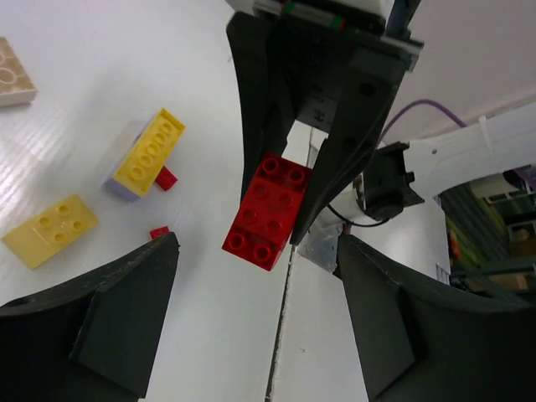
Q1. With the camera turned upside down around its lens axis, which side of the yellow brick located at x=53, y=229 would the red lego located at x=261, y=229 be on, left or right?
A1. left

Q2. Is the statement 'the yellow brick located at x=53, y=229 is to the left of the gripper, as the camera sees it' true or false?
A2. true

